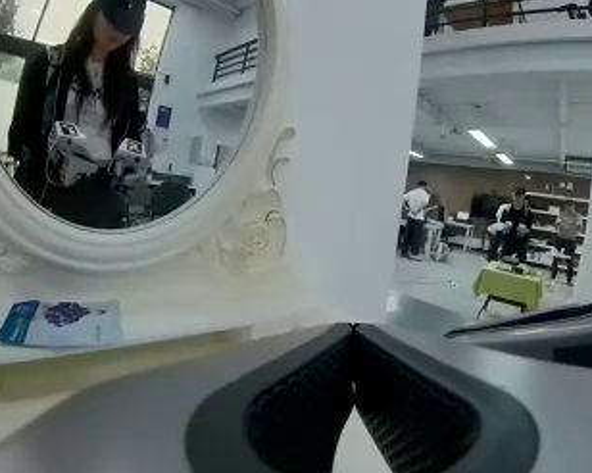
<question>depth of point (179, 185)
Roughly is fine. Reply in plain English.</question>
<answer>The distance from the camera to point (179, 185) is 19 in.</answer>
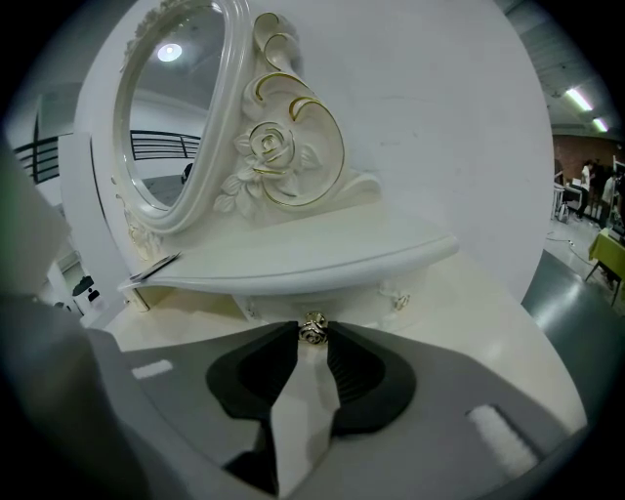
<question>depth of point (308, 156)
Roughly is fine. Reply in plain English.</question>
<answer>The distance from the camera to point (308, 156) is 6 in.</answer>
